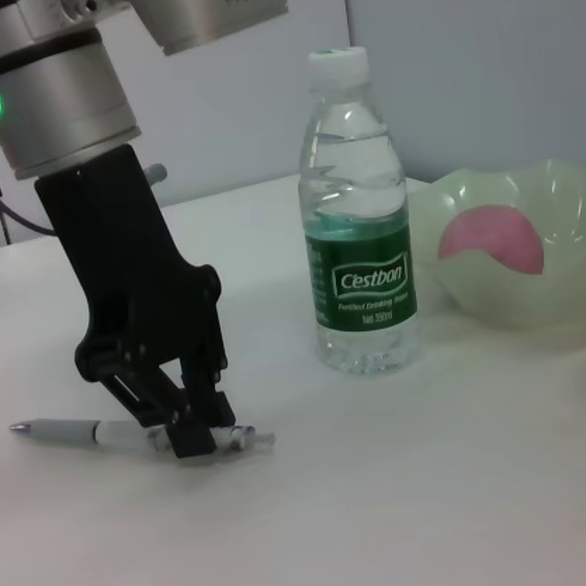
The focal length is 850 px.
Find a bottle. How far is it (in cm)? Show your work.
Location: (359, 232)
Edges: (333, 50), (376, 373)
Size in the image = sqrt((376 - 333)^2 + (373 - 50)^2) = 326 px
True size ≈ 17.9 cm
Depth = focal length * true size / size in the image = 850 * 17.9 / 326 = 46.7 cm
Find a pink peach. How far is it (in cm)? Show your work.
Location: (491, 238)
Edges: (447, 227), (541, 244)
Size in the image = sqrt((541 - 447)^2 + (244 - 227)^2) = 96 px
True size ≈ 6.0 cm
Depth = focal length * true size / size in the image = 850 * 6.0 / 96 = 53.1 cm
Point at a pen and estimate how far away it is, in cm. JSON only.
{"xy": [118, 434], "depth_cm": 44.9}
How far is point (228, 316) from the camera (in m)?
0.592
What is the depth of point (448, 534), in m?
0.347
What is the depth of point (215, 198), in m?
0.896
